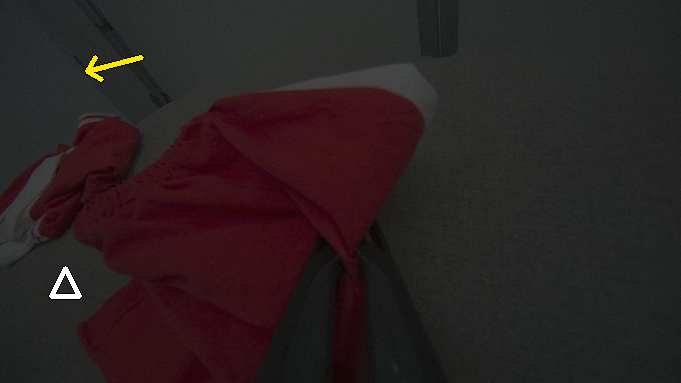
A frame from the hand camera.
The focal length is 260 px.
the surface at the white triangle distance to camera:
7 inches
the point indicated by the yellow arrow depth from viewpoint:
25 inches
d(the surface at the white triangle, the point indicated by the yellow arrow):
29 inches
